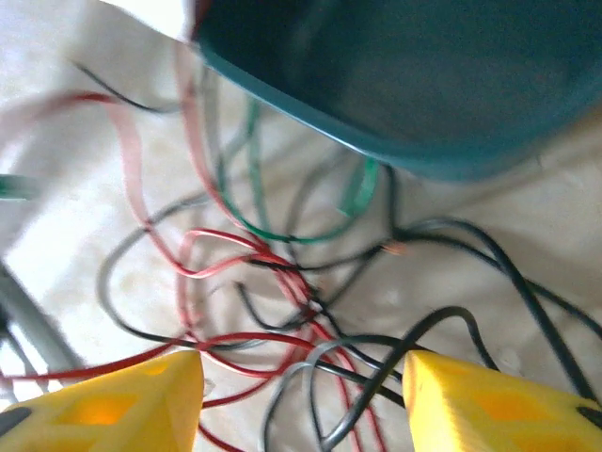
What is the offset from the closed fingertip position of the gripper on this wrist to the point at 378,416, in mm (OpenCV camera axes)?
(31, 42, 59)

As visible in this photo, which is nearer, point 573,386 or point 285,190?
point 573,386

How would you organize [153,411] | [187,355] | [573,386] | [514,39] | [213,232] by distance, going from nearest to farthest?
1. [153,411]
2. [187,355]
3. [573,386]
4. [514,39]
5. [213,232]

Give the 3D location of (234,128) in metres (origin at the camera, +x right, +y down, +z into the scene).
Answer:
(-0.039, -0.060, 0.218)

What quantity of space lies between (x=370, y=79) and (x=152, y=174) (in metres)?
0.154

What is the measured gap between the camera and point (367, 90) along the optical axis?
0.580ft

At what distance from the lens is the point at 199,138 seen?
231 mm

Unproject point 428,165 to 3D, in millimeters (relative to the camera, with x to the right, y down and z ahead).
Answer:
(33, -17, 97)

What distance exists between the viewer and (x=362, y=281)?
166mm

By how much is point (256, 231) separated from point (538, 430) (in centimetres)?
14.2

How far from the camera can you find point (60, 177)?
30.4 cm

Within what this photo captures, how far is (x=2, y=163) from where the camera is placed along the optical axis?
1.189 feet

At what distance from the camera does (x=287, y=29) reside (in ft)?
0.640

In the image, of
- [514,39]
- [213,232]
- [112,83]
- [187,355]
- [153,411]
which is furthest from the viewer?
[112,83]

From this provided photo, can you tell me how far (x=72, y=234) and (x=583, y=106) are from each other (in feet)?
1.027

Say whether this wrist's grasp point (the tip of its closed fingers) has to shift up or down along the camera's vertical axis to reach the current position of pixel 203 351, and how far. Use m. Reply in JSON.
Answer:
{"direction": "down", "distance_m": 0.031}

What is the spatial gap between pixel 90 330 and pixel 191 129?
154mm

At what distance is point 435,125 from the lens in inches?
6.22

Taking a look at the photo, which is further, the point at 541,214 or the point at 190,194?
the point at 190,194

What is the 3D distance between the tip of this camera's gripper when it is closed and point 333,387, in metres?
0.079

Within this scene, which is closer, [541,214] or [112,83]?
[541,214]

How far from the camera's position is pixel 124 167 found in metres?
0.264

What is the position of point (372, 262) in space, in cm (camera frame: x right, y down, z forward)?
(3.1, 1.4, 16.5)

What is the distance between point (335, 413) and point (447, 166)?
0.119m

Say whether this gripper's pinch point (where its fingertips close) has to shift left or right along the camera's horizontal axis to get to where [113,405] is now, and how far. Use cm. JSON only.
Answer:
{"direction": "left", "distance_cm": 3.7}

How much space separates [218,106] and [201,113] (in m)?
0.014

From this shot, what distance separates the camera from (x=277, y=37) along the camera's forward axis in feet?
0.629
